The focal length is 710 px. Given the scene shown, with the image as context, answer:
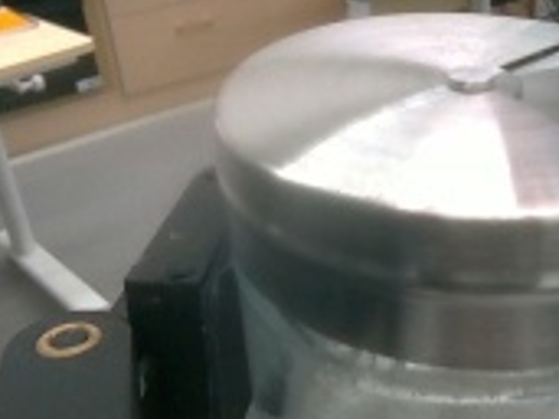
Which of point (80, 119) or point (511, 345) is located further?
point (80, 119)

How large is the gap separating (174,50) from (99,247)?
881 millimetres

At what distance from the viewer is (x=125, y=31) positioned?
2374 millimetres

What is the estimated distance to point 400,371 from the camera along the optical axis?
72 mm

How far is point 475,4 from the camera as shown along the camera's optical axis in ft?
7.931

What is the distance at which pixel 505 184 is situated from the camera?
0.065 metres

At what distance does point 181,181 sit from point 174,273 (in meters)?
2.085

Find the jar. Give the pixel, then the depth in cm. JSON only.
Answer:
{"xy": [475, 260], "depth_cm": 6.4}

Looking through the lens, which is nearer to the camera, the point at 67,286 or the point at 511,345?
the point at 511,345

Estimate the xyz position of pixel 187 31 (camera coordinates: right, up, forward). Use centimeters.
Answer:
(-30.7, 61.6, 246.7)

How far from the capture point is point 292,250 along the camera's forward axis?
7.2 cm

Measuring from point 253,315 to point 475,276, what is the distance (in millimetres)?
29

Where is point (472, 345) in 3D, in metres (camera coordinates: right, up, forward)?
(0.019, -0.013, 0.068)

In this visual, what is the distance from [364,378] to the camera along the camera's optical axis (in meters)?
0.075

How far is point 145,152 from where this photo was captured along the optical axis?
7.635ft

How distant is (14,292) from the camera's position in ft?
5.796

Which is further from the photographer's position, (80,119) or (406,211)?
(80,119)

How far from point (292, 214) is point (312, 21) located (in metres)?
2.690
